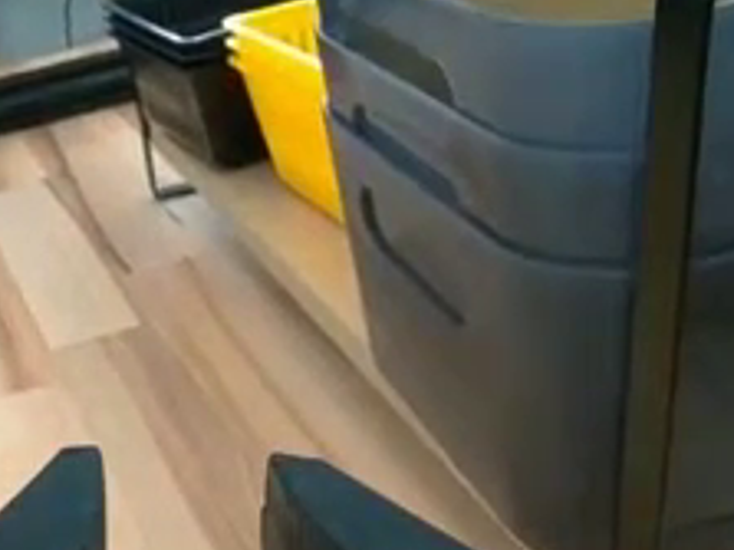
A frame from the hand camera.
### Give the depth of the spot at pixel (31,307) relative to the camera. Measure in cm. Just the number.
47.4

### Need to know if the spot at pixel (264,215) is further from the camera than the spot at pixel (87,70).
No

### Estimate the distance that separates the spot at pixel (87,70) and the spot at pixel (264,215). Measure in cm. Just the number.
36.6

